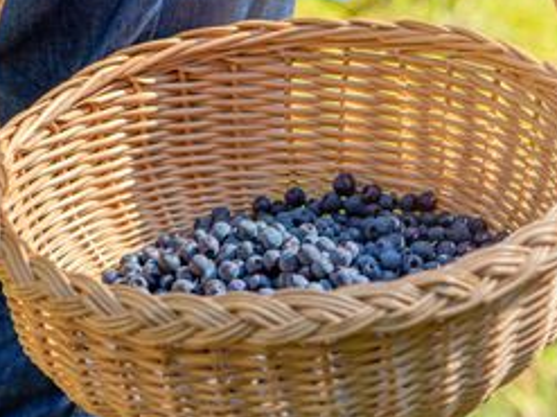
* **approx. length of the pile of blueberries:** 7.7 inches
